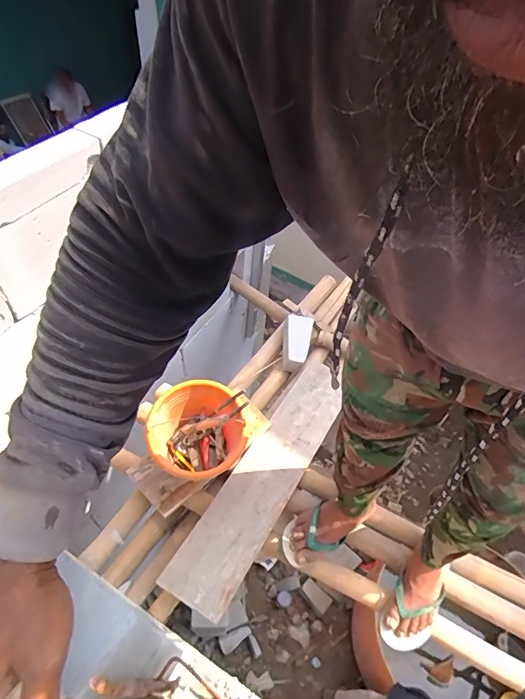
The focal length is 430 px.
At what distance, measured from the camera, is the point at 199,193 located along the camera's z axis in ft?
0.96

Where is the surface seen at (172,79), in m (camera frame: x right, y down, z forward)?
(-0.057, -0.171, 0.271)

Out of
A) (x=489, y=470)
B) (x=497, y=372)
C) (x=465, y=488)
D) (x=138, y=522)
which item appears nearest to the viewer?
(x=497, y=372)

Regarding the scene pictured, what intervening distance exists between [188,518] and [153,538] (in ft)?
0.35

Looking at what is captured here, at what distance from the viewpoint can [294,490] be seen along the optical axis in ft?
3.95

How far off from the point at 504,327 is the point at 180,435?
1.02 metres

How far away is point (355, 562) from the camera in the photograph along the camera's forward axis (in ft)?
3.69

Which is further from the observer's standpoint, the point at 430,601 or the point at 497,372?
the point at 430,601

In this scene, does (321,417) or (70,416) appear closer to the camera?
(70,416)

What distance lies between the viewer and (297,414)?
1356mm

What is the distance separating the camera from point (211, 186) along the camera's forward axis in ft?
0.96

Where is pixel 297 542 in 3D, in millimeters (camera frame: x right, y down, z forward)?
(90, 502, 1119)

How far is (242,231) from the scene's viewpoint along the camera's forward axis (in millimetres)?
342

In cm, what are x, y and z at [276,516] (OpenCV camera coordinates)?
(3.6, 44.7, 114.9)

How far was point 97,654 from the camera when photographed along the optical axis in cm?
35.1

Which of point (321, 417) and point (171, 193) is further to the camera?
point (321, 417)

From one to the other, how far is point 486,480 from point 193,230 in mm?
662

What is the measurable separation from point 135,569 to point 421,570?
2.393 ft

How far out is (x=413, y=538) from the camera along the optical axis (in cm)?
116.2

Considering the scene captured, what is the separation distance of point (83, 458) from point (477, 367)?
0.36 meters

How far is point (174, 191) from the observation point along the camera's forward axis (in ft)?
0.95

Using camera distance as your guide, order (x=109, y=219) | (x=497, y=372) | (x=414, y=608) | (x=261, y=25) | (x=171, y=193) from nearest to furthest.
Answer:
(x=261, y=25)
(x=171, y=193)
(x=109, y=219)
(x=497, y=372)
(x=414, y=608)

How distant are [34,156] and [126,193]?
639 mm
